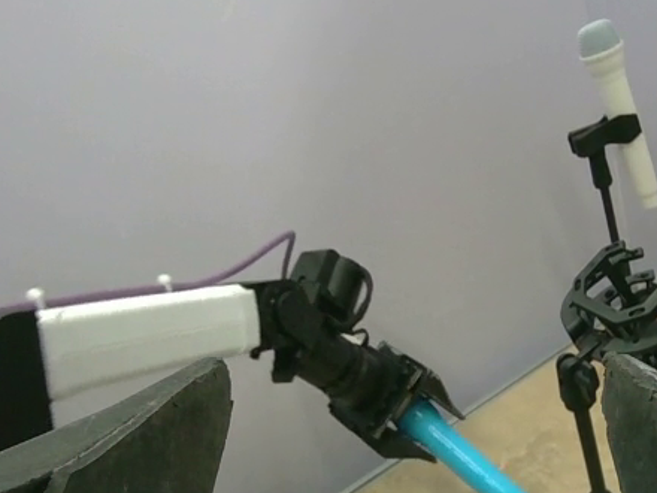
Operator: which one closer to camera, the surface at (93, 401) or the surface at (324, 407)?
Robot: The surface at (93, 401).
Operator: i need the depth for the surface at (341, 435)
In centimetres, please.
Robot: About 85.2 cm.
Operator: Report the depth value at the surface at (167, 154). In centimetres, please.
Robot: About 72.5 cm.
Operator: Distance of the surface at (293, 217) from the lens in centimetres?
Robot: About 78.8 cm.
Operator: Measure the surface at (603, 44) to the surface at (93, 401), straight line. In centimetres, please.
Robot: About 67.4 cm.
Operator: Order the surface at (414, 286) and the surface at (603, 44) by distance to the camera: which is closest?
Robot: The surface at (603, 44).
